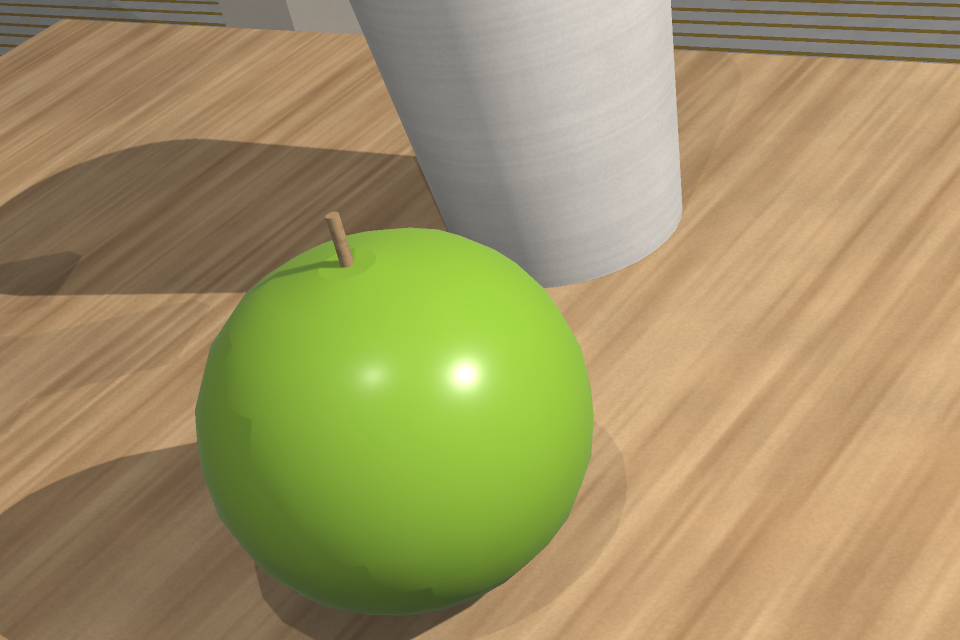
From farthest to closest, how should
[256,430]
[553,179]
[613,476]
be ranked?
[553,179], [613,476], [256,430]

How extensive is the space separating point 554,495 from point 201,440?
0.065 m

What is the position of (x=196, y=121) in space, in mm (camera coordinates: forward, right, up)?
(587, -93, 65)

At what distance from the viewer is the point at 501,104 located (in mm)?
408

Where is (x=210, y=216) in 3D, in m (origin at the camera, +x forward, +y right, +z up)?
(0.522, -0.078, 0.030)

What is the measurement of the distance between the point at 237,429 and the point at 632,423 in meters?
0.101

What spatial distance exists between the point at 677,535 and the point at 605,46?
11.9 centimetres

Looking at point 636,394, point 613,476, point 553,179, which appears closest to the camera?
point 613,476

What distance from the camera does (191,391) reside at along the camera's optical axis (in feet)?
1.437

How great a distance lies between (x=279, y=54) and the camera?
62.2 cm

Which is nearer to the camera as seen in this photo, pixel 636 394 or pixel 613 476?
pixel 613 476

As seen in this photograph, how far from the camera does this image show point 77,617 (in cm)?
37.0

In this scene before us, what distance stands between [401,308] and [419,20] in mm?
110

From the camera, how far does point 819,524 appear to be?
340 millimetres

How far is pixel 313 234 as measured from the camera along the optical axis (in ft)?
1.627

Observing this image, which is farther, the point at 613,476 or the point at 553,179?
the point at 553,179

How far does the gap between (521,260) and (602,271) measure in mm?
20

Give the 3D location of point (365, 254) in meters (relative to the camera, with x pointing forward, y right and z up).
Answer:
(0.325, -0.021, 0.012)

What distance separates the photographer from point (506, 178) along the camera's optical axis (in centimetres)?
42.2

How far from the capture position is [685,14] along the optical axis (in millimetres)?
2715

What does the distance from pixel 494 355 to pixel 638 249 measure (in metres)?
0.136

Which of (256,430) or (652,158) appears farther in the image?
(652,158)

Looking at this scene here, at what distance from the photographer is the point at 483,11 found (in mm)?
394
